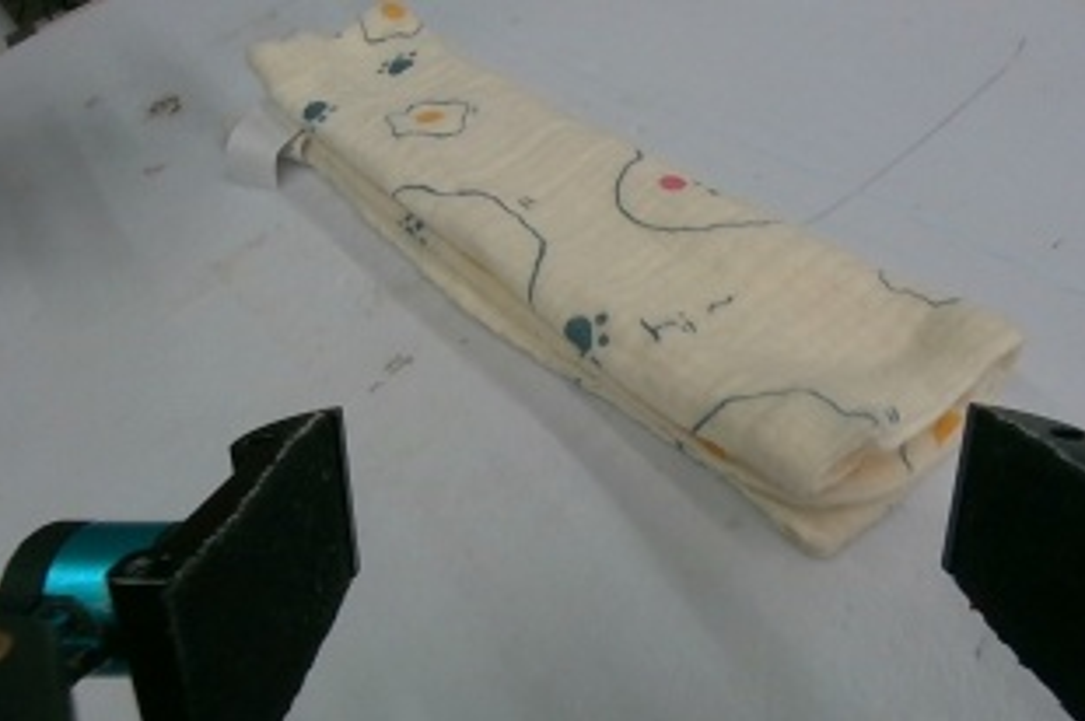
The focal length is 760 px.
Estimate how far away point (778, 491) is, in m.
0.160
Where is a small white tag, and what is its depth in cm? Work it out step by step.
Location: (264, 131)
Opposite edges: (242, 184), (274, 111)
Size in pixels = sqrt((274 - 242)**2 + (184 - 111)**2) = 80 px
Real size ~ 3.2 cm
Depth = focal length * real size / size in pixels = 760 * 3.2 / 80 = 30.4 cm
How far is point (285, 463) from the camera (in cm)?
8.4
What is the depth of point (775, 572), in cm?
16.4
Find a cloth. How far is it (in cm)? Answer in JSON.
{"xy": [785, 358], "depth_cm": 17.0}
